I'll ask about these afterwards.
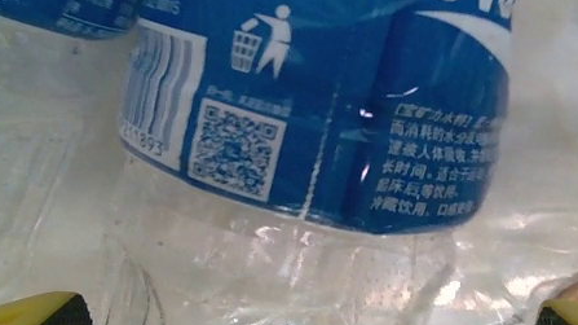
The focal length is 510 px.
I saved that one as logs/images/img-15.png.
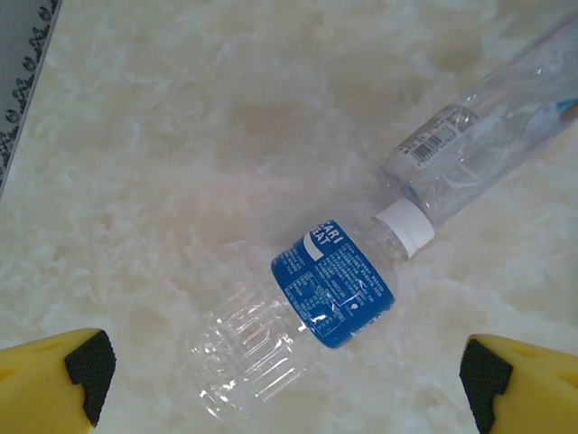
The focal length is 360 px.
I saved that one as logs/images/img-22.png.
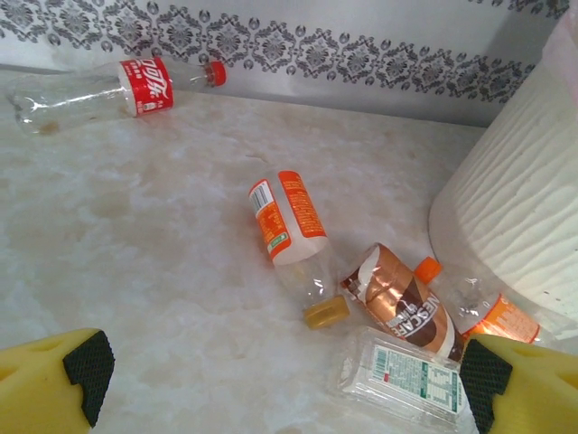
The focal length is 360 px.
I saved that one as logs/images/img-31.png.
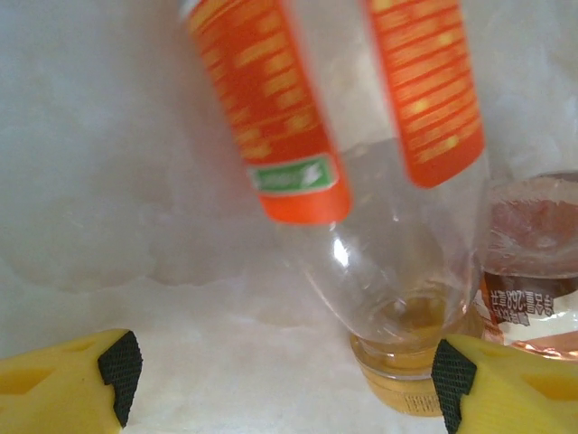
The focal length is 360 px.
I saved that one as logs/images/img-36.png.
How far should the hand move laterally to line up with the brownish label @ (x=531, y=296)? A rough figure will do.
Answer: 3in right.
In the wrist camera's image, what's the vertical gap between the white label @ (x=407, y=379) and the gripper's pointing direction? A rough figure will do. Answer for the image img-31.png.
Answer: 6in down.
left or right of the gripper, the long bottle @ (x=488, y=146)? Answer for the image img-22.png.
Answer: Right.
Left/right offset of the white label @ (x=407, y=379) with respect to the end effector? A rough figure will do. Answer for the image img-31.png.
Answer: 4in right.
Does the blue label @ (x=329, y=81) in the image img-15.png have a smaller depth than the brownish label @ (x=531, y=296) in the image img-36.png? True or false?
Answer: True.
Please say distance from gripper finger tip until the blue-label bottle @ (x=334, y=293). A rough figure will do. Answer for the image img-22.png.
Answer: Roughly 4in.
